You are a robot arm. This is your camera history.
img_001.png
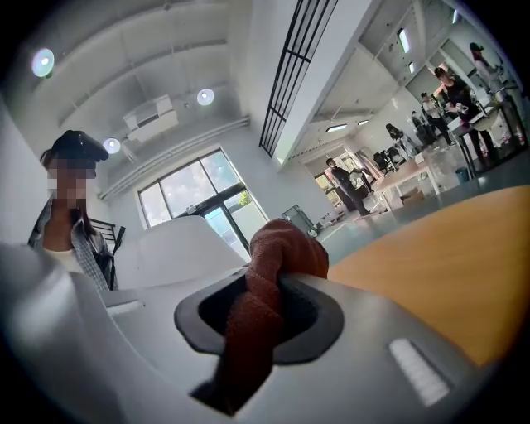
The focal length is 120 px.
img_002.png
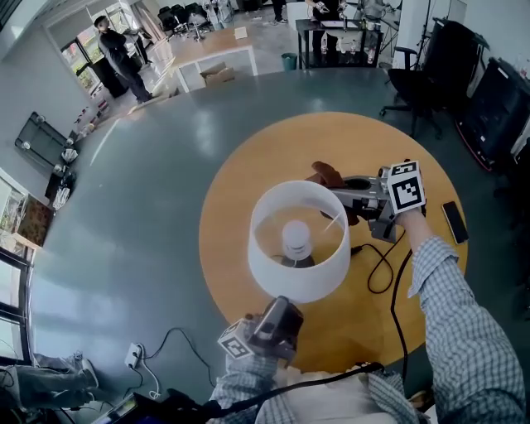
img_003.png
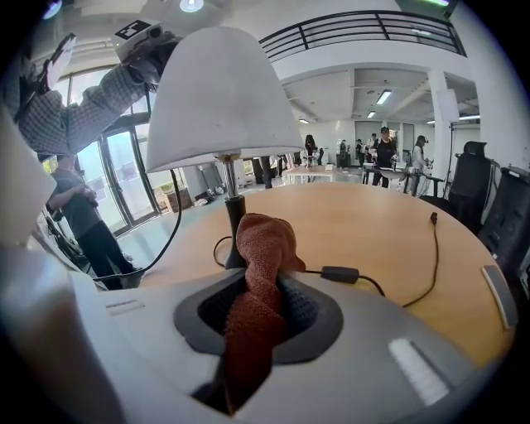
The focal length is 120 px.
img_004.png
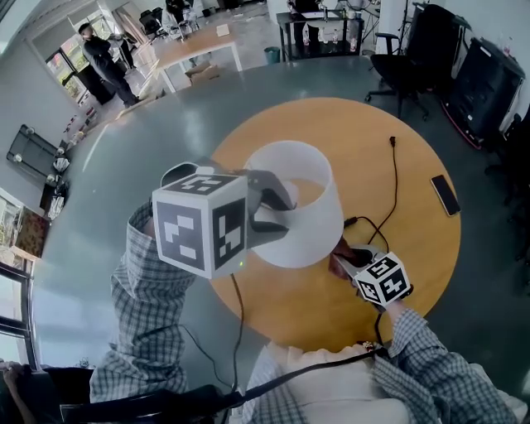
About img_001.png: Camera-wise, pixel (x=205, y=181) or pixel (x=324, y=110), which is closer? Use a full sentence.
Between pixel (x=205, y=181) and pixel (x=324, y=110), the one that comes first in depth is pixel (x=324, y=110).
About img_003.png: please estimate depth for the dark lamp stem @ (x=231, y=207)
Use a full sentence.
Measured from the camera, the dark lamp stem @ (x=231, y=207) is 0.21 metres away.
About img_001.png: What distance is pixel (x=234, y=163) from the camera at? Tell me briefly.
Pixel (x=234, y=163) has a depth from the camera of 4.12 metres.
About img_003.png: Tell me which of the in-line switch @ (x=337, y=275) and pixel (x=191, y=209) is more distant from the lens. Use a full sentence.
Between the in-line switch @ (x=337, y=275) and pixel (x=191, y=209), the object deeper in the scene is pixel (x=191, y=209).
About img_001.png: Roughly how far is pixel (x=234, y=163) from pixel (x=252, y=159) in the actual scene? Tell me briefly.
Straight-line distance, pixel (x=234, y=163) to pixel (x=252, y=159): 0.68 metres.
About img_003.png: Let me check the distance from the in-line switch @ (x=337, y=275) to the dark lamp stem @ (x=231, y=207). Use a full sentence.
Taking depth into account, the in-line switch @ (x=337, y=275) and the dark lamp stem @ (x=231, y=207) are 0.21 metres apart.
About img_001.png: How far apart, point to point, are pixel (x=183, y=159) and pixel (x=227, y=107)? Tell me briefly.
The Euclidean distance from pixel (x=183, y=159) to pixel (x=227, y=107) measures 2.76 metres.
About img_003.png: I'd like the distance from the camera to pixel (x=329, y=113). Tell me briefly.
In camera coordinates, pixel (x=329, y=113) has a depth of 4.24 metres.
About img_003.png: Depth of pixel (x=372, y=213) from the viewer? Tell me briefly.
Pixel (x=372, y=213) has a depth from the camera of 0.32 metres.
